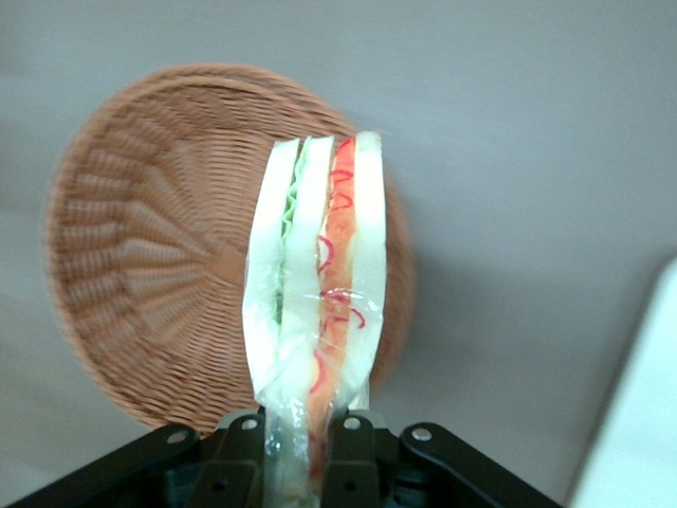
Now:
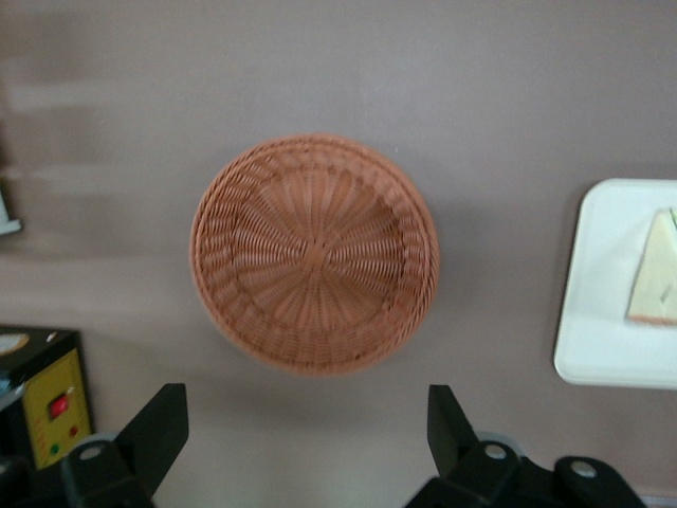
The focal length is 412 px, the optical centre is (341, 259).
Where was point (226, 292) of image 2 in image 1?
[96, 289]
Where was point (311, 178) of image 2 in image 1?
[249, 148]
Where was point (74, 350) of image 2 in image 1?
out of view
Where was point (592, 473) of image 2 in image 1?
on the gripper
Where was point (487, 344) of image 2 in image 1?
hidden
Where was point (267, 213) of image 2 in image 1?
[179, 187]
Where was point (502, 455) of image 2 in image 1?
on the gripper
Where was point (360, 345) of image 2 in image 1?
hidden
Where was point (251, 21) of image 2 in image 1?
out of view
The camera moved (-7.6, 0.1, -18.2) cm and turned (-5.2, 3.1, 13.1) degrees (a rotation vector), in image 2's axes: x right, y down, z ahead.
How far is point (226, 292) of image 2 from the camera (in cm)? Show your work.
Same point in image 1: (96, 289)
Lens distortion: small
Corrected for the turn = (96, 289) rotated by (5.2, -3.1, -13.1) degrees = (77, 311)
Parallax in x = 77 - 226 = -149 px
Pixels from centre = 77 - 341 = -264 px
Depth = (focal length · move right - pixels from centre · move ahead) / parallax = (412 · (-7.6) - (-264) · (-18.2)) / (-149) = (-3131.2 - 4804.8) / (-149) = -7936 / (-149) = 53.3 cm
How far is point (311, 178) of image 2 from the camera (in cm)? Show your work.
Same point in image 1: (249, 148)
Lens distortion: small
Corrected for the turn = (249, 148) rotated by (5.2, -3.1, -13.1) degrees = (194, 133)
Parallax in x = 194 - 311 = -117 px
Pixels from centre = 194 - 341 = -147 px
Depth = (focal length · move right - pixels from centre · move ahead) / parallax = (412 · (-7.6) - (-147) · (-18.2)) / (-117) = (-3131.2 - 2675.4) / (-117) = -5806.6 / (-117) = 49.6 cm
